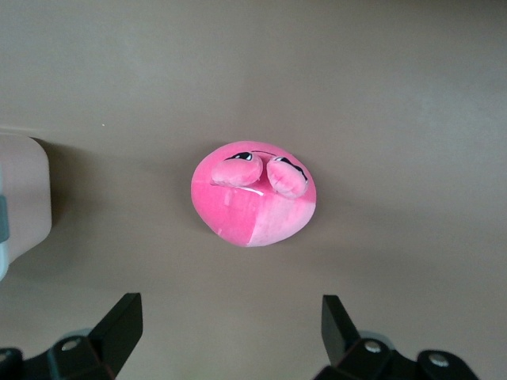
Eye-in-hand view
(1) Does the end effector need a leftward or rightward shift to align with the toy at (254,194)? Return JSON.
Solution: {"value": "right"}
